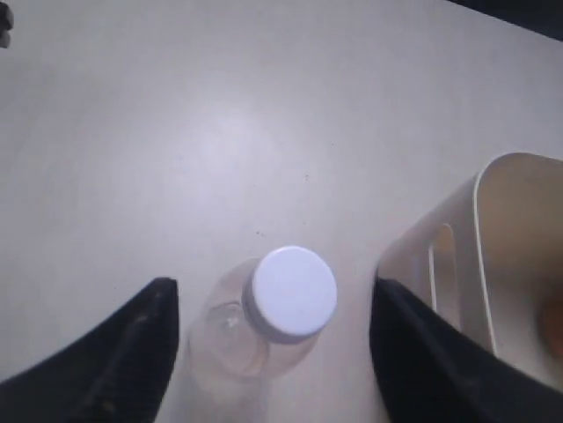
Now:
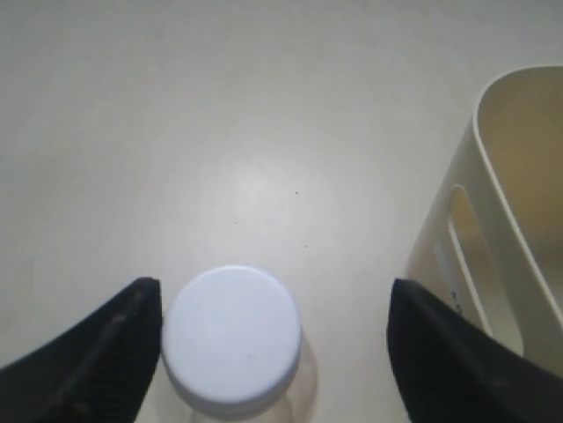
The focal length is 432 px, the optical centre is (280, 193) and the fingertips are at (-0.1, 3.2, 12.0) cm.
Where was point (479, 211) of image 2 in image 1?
[458, 250]
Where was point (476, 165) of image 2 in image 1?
[466, 215]
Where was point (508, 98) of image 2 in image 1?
[504, 169]
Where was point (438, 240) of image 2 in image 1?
[416, 254]
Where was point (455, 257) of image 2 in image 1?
[427, 270]
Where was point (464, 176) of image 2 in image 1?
[454, 220]
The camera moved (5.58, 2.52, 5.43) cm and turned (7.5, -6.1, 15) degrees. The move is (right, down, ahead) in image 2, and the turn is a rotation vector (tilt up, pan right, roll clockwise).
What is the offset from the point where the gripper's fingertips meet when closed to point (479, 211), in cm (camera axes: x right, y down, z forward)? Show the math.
In image 1: (458, 250)
Lens distortion: small
Without the rotation = (458, 250) rotated by (-7.5, 6.1, -15) degrees = (535, 254)
Shift in x = 535 - 479 = 56 px
Pixels from centre = 535 - 280 = 255 px
Depth = (focal length × move right - pixels from centre × move ahead) / shift = (432 × 5.58 - 255 × 5.43) / 56 = (2410.56 - 1384.65) / 56 = 1025.91 / 56 = 18.3 cm
Right of the camera = (x - centre x) × depth / focal length = (479 - 280) × 18.3 / 432 = 8.4 cm
Down from the camera = (y - centre y) × depth / focal length = (211 - 193) × 18.3 / 432 = 0.8 cm
From the fingertips = (right, down, depth) - fingertips = (8.4, 0.8, 18.3) - (-0.1, 3.2, 12.0) = (8.5, -2.4, 6.3) cm
Between the fingers? no
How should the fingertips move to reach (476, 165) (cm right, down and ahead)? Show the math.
In image 1: (466, 215)
Lens distortion: small
Without the rotation = (466, 215) rotated by (-7.5, 6.1, -15) degrees = (532, 216)
Shift in x = 532 - 476 = 56 px
Pixels from centre = 532 - 280 = 252 px
Depth = (focal length × move right - pixels from centre × move ahead) / shift = (432 × 5.58 - 252 × 5.43) / 56 = (2410.56 - 1368.36) / 56 = 1042.2 / 56 = 18.6 cm
Right of the camera = (x - centre x) × depth / focal length = (476 - 280) × 18.6 / 432 = 8.4 cm
Down from the camera = (y - centre y) × depth / focal length = (165 - 193) × 18.6 / 432 = -1.2 cm
From the fingertips = (right, down, depth) - fingertips = (8.4, -1.2, 18.6) - (-0.1, 3.2, 12.0) = (8.5, -4.4, 6.6) cm
Between the fingers? no
